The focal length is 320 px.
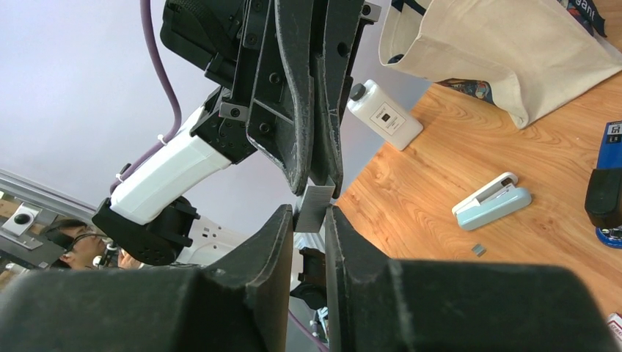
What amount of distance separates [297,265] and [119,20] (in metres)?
0.56

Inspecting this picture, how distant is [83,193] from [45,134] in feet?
0.47

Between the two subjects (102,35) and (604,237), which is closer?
(604,237)

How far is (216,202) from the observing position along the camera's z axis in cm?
80.9

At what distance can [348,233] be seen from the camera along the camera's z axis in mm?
102

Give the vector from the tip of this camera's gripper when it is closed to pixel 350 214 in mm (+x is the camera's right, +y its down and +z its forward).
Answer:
(108, 77, 599)

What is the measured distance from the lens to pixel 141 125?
668 millimetres

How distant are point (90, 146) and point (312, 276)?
0.54 meters

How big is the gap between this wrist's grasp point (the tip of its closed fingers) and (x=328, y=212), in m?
0.03

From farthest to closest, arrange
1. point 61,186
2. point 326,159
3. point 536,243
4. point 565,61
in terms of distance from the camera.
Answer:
point 61,186
point 565,61
point 536,243
point 326,159

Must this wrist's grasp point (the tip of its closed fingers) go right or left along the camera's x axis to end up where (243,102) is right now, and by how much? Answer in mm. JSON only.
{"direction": "left", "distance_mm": 36}

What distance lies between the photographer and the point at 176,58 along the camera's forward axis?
2.089ft

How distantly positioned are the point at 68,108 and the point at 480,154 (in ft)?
2.59

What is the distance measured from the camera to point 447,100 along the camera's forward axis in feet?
2.22

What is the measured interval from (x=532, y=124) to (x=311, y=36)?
0.49 m

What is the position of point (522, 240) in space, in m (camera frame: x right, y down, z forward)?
(0.295, 0.090, 0.428)

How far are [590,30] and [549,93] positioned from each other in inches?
3.68

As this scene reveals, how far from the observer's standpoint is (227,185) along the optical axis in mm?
796

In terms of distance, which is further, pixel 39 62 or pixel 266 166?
pixel 266 166

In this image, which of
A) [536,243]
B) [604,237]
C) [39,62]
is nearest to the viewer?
[604,237]

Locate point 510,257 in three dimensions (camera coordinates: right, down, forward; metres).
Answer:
(0.280, 0.114, 0.430)

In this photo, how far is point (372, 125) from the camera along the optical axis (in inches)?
26.06

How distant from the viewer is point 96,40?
1.921 ft

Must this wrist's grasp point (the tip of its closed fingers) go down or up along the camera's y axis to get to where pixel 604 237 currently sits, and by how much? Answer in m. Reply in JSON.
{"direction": "down", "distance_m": 0.055}

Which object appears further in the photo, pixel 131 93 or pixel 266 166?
pixel 266 166

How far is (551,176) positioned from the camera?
439 millimetres

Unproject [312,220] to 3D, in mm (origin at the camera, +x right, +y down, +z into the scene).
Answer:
(2, 21, 142)
